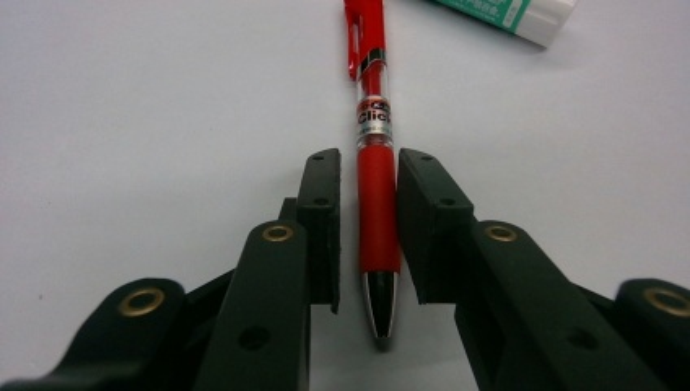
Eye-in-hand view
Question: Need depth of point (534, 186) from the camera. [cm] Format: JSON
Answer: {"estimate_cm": 11.3}

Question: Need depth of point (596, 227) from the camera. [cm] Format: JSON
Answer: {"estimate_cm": 10.6}

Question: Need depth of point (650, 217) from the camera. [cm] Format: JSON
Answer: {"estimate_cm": 10.8}

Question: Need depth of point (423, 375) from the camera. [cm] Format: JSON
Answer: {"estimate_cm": 8.8}

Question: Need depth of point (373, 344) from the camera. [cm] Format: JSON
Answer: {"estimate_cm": 9.2}

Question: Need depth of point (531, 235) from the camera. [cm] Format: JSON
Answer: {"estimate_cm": 10.5}

